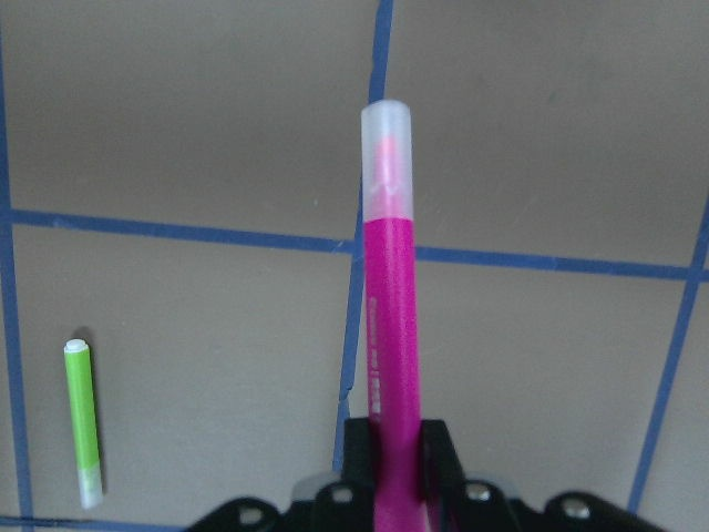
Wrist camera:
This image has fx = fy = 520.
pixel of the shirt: Not in frame.
